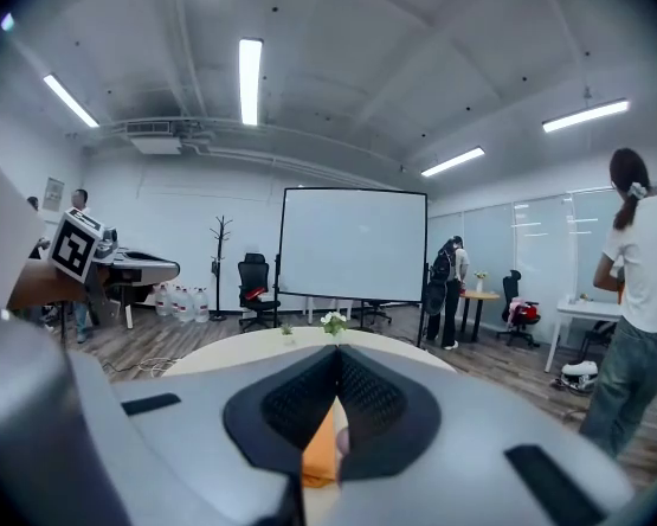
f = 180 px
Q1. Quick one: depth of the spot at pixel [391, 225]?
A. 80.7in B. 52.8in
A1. B.

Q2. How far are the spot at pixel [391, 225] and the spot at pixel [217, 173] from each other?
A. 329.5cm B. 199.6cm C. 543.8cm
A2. A.

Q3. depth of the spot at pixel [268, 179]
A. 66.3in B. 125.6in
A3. B.

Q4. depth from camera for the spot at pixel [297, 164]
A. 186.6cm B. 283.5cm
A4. B.

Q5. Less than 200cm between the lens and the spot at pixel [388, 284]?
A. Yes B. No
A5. A.

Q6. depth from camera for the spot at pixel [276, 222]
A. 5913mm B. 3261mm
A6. B.

